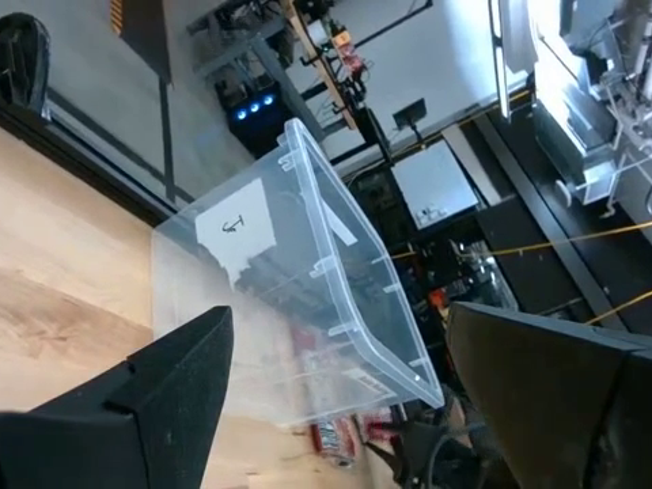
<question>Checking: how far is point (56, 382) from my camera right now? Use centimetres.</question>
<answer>22.3 cm</answer>
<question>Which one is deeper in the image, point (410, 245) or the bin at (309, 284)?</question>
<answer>Point (410, 245)</answer>
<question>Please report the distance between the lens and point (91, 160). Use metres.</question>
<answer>0.303 m</answer>
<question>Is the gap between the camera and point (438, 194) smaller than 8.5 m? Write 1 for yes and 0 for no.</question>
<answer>1</answer>
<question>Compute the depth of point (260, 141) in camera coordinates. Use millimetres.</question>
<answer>3174 mm</answer>
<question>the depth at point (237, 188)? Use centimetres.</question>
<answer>34.5 cm</answer>
